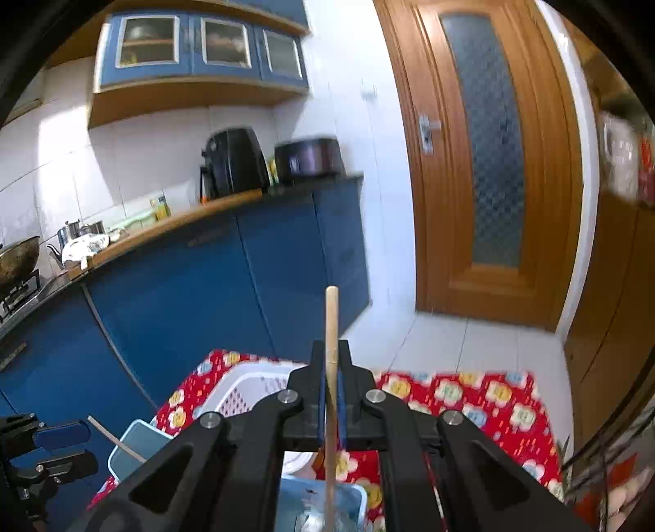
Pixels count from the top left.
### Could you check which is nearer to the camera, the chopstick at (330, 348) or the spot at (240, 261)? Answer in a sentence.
Of the chopstick at (330, 348) and the spot at (240, 261), the shallower in depth is the chopstick at (330, 348).

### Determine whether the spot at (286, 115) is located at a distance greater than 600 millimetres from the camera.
Yep.

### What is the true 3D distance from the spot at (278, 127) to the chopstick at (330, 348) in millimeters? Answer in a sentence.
distance from the spot at (278, 127) to the chopstick at (330, 348) is roughly 1621 millimetres

